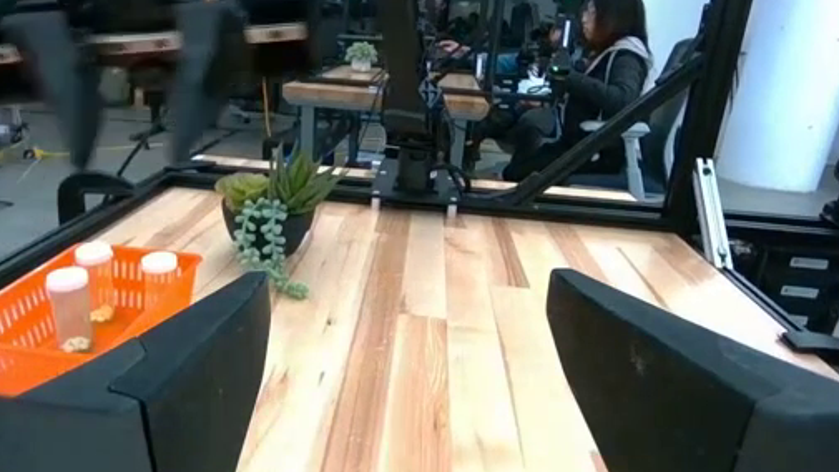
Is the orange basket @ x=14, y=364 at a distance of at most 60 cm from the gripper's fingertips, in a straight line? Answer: yes
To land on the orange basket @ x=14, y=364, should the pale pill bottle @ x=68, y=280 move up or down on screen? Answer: down
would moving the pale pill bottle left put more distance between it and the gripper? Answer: yes
